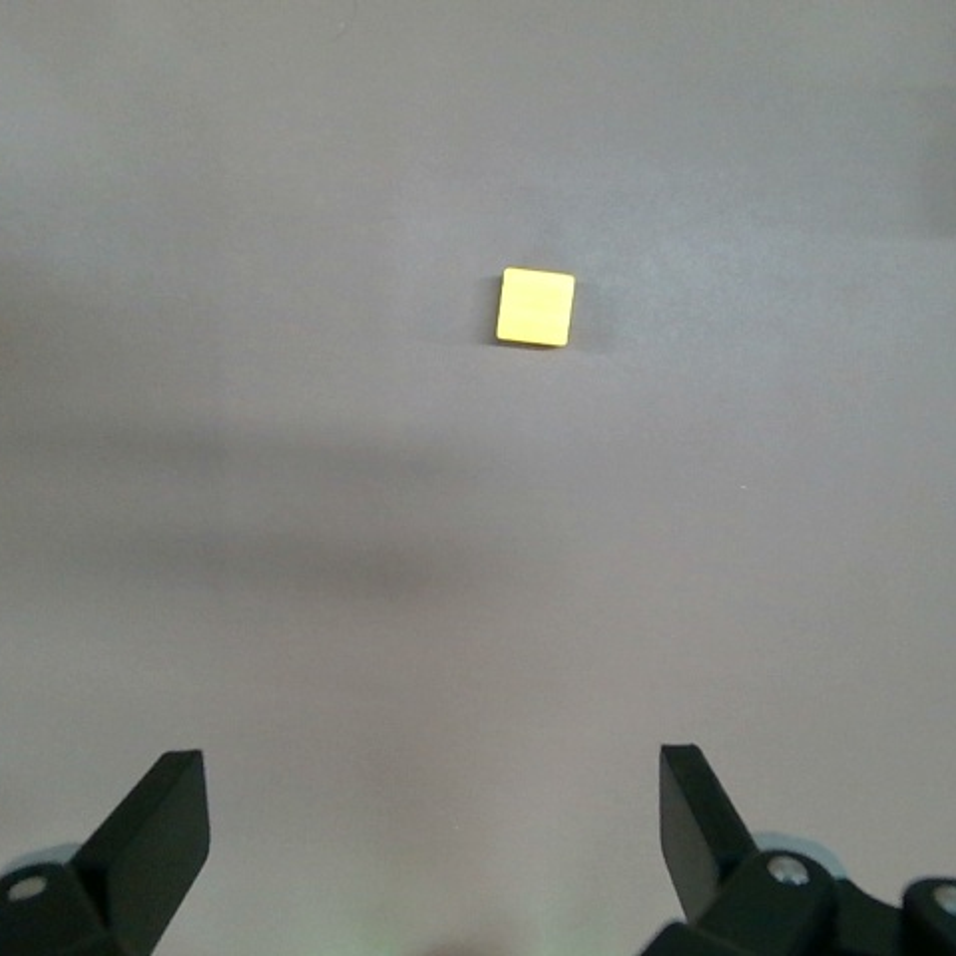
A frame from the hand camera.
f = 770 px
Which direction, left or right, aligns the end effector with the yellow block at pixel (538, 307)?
right
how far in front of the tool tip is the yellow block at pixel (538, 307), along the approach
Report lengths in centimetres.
around 39.6 centimetres
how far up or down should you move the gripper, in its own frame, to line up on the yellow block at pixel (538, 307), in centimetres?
13.7 centimetres up
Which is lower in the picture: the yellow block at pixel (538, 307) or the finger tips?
the finger tips
